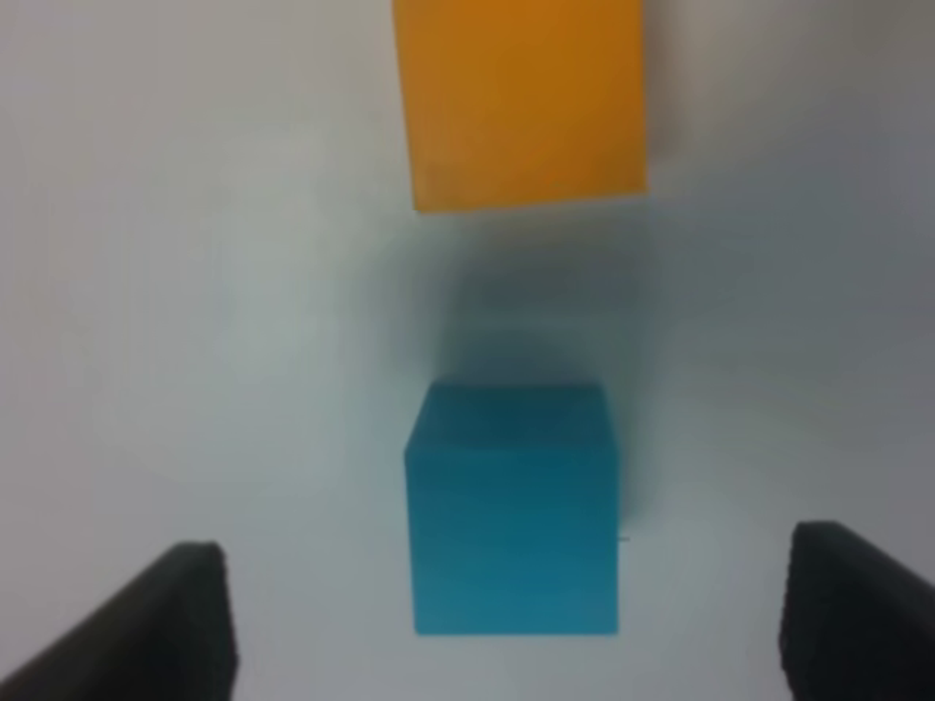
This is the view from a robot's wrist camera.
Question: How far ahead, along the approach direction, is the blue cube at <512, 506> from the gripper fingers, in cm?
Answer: 4.7

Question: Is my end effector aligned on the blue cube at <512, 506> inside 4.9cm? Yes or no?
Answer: Yes.

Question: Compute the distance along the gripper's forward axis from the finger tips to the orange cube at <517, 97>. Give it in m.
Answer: 0.056

